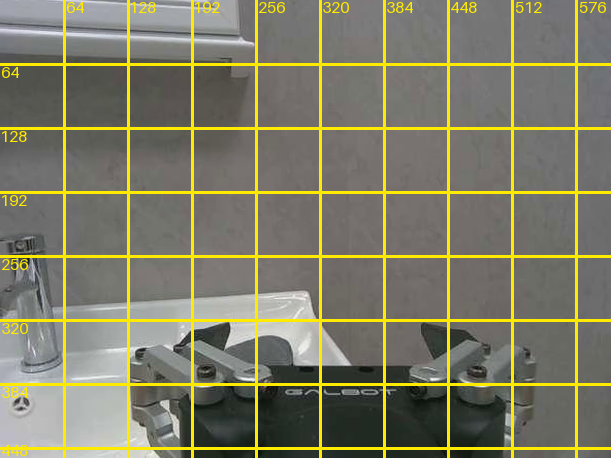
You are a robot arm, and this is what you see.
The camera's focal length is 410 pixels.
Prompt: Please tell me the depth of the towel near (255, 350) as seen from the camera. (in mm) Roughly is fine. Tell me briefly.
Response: Close to 498 mm.

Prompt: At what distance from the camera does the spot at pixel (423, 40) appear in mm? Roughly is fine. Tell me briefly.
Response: 730 mm.

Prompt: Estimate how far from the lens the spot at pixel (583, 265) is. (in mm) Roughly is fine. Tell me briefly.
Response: Close to 824 mm.

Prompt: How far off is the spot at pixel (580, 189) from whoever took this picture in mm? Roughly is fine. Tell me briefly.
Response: Roughly 813 mm from the viewpoint.

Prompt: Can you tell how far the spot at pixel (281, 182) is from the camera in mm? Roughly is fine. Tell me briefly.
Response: Depth: 695 mm.

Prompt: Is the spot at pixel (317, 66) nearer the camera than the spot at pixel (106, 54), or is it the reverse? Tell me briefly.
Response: Should be the spot at pixel (106, 54).

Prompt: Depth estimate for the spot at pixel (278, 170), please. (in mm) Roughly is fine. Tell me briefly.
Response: Roughly 693 mm.

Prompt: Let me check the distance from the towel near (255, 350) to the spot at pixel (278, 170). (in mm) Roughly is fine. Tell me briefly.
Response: That's roughly 318 mm.

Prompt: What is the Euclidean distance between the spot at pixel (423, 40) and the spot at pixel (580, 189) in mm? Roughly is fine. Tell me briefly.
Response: They're about 442 mm apart.

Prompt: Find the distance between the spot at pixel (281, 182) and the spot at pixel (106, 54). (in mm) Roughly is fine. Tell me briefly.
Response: About 317 mm.

